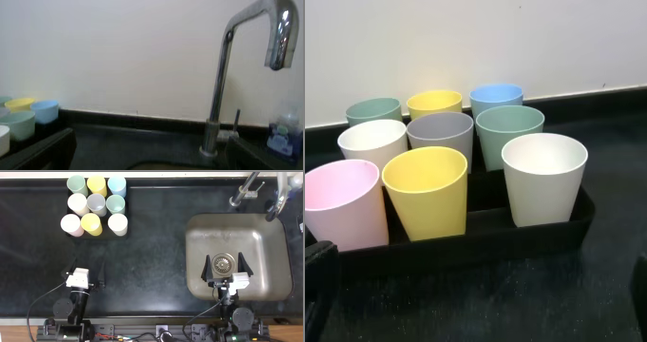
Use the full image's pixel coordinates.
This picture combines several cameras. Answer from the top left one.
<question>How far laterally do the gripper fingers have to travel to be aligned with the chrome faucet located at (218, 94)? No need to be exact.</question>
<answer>Roughly 0.16 meters right.</answer>
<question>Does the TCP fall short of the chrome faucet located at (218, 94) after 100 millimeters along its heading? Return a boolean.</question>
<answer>True</answer>
